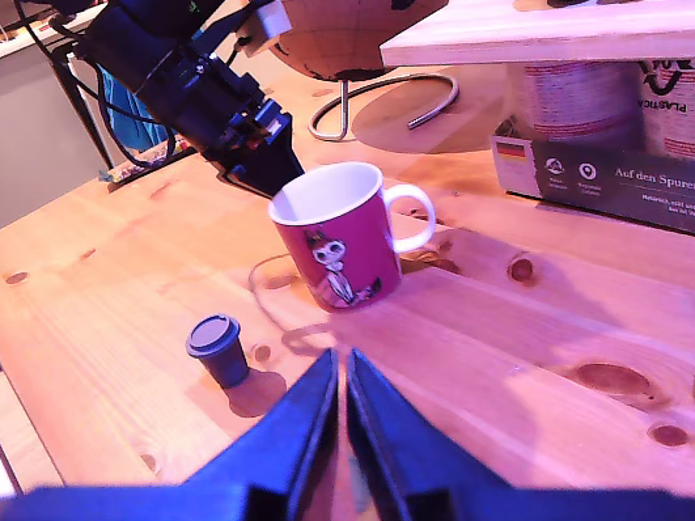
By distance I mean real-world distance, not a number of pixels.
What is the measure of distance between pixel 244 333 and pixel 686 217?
316 millimetres

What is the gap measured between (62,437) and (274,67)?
830 mm

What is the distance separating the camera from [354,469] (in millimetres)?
330

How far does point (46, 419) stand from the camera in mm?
445

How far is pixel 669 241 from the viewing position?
1.311ft

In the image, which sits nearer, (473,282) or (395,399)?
(395,399)

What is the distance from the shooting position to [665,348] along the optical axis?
0.331 meters

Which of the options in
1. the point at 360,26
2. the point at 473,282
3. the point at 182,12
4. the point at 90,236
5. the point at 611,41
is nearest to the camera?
the point at 611,41

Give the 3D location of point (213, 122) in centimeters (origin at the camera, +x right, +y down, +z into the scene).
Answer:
(-9.2, -9.6, 40.7)

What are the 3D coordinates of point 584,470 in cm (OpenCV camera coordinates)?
(11.1, 9.8, 28.7)

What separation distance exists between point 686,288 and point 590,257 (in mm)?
63

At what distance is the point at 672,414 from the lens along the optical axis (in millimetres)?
298

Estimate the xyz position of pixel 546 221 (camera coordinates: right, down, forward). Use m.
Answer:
(0.151, -0.030, 0.458)

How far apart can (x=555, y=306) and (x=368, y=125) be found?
424 millimetres

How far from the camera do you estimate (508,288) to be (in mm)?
408

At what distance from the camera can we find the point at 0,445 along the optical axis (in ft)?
1.406

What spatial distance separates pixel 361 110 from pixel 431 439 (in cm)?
73.7

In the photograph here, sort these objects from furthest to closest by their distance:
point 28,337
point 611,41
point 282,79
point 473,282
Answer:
point 282,79, point 28,337, point 473,282, point 611,41

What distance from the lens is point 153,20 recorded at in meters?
0.378

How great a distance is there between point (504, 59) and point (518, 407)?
22.7 centimetres

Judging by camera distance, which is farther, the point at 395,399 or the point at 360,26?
the point at 360,26

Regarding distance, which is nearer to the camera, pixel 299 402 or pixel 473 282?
pixel 299 402

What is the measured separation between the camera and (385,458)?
86 millimetres
